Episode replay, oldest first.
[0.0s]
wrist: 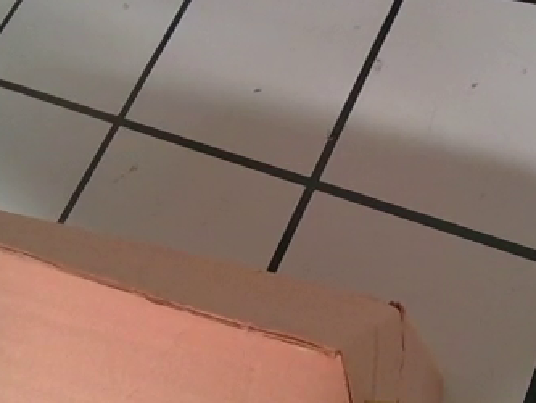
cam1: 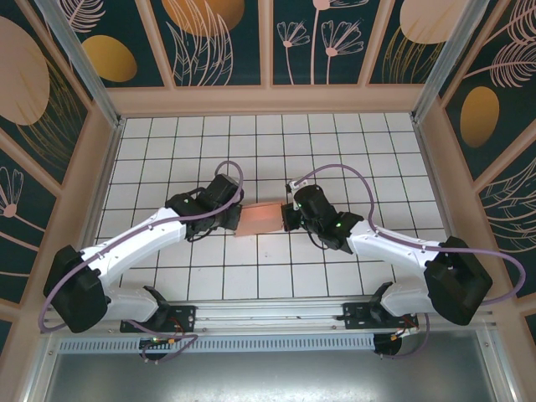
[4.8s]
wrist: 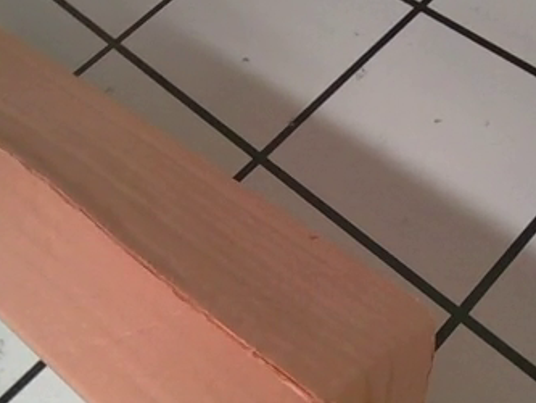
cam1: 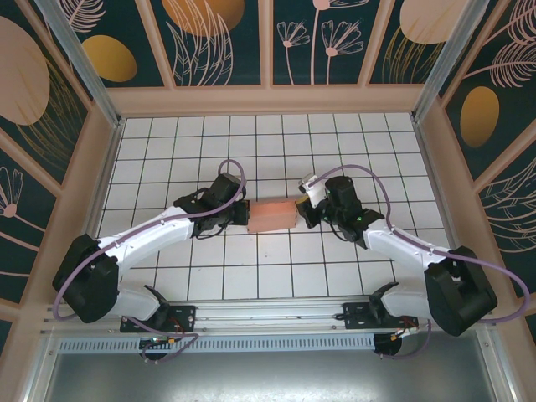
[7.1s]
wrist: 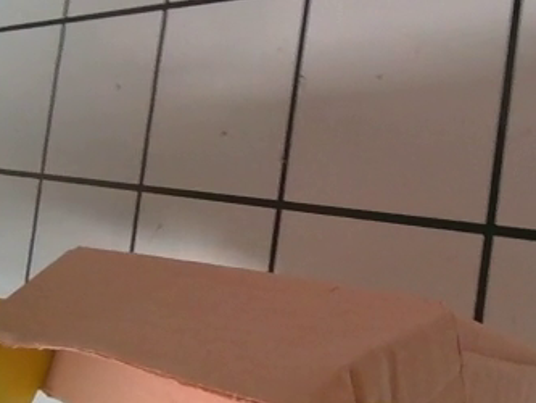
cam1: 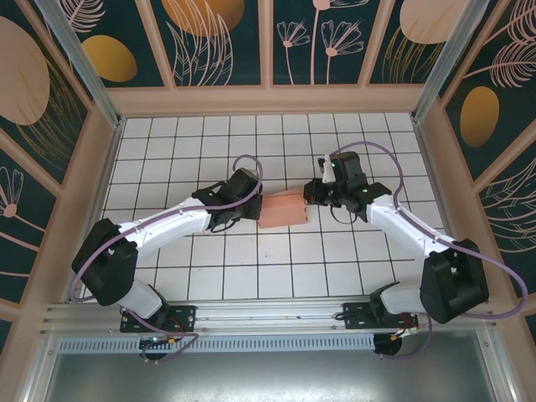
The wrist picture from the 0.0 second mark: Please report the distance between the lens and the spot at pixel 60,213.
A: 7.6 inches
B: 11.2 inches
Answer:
B
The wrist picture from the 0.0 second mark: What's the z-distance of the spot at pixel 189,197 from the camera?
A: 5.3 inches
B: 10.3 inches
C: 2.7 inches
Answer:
B
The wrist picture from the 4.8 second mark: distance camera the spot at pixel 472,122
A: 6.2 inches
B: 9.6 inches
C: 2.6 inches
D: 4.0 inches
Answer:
B
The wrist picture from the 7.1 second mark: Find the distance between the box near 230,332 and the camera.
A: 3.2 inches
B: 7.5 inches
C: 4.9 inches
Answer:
C
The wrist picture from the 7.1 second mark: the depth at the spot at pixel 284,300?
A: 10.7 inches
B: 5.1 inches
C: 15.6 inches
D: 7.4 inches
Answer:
B
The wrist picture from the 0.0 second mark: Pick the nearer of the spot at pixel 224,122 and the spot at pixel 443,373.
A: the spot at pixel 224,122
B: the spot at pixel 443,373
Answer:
B
